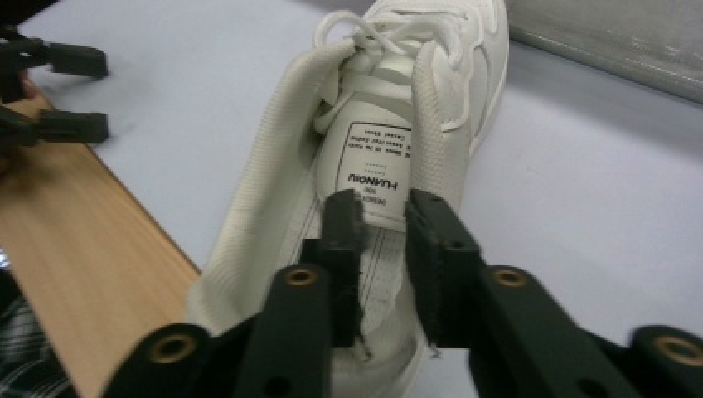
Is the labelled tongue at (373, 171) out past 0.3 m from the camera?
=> no
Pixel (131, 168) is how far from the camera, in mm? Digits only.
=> 260
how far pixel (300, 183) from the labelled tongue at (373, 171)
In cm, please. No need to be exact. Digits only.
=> 4
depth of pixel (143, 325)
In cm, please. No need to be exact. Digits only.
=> 22
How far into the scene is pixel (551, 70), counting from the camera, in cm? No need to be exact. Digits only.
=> 24
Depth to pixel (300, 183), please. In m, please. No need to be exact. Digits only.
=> 0.18
